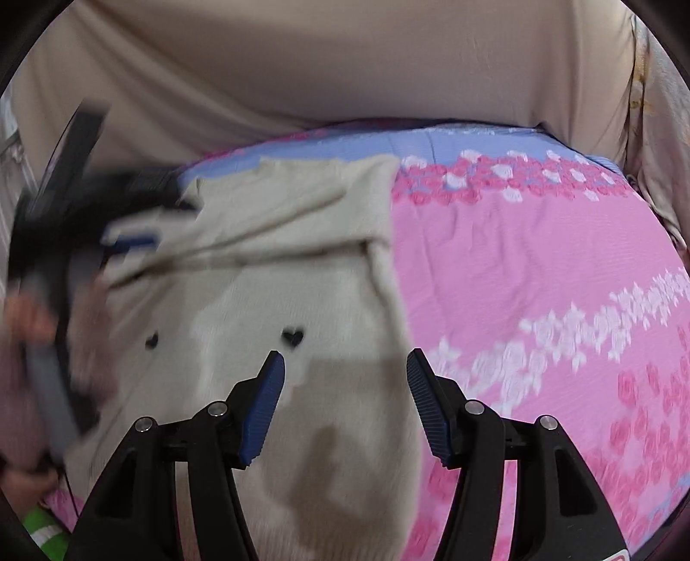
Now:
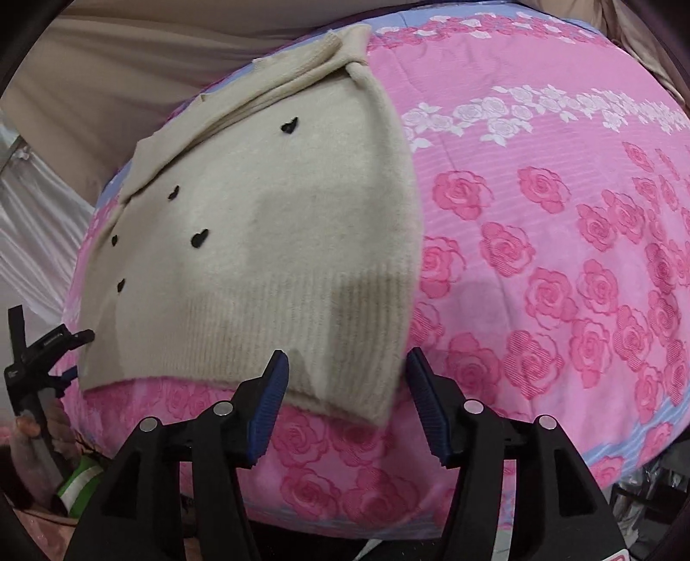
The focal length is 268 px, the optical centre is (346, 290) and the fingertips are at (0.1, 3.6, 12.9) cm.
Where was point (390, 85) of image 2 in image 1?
[411, 290]
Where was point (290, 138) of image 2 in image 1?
[293, 355]
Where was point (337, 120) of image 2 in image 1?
[350, 355]
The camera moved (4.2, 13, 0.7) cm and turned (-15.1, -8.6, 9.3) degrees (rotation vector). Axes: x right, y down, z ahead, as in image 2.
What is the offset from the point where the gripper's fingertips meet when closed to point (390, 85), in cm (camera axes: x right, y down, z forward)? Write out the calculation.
Match in image 1: (411, 290)
Lens distortion: too large to triangulate
Depth by eye ≈ 20.3 cm
Right of the camera ≈ 4.3 cm
Down from the camera ≈ -20.0 cm
Offset = (right, down, depth) − fingertips = (4.3, -20.0, 20.3) − (0.1, 3.6, 12.9) = (4.2, -23.6, 7.4) cm
Is that point where the fingertips would close? no
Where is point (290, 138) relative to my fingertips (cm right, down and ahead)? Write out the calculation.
Match in image 1: (293, 355)
Lens distortion: too large to triangulate
Depth by eye ≈ 20.1 cm
Right of the camera ≈ -4.9 cm
Down from the camera ≈ -13.1 cm
Offset = (right, down, depth) − fingertips = (-4.9, -13.1, 20.1) − (0.1, 3.6, 12.9) = (-5.0, -16.7, 7.2) cm
Is that point where the fingertips would close? no
